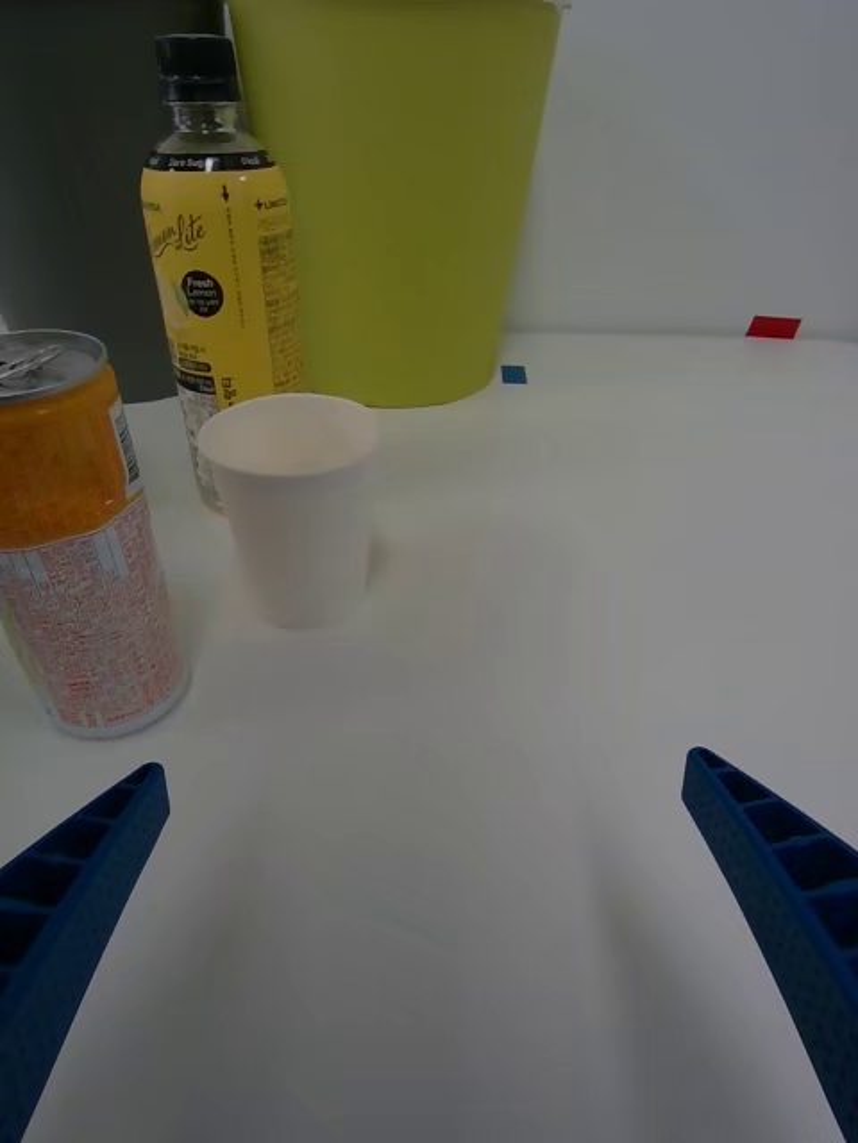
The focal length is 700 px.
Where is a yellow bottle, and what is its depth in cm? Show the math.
Pixel: (222, 268)
Edges: (156, 277), (293, 256)
Apparent size = sqrt((293 - 156)^2 + (277 - 256)^2) = 139 px
Real size: about 6.1 cm
Depth = focal length * real size / apparent size = 700 * 6.1 / 139 = 30.7 cm
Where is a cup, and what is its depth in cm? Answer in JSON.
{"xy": [295, 511], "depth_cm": 25.5}
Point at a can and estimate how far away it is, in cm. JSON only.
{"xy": [81, 556], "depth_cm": 20.5}
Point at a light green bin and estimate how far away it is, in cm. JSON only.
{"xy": [392, 216], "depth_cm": 41.2}
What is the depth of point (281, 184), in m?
0.30
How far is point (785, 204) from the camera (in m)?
0.56
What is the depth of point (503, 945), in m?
0.20
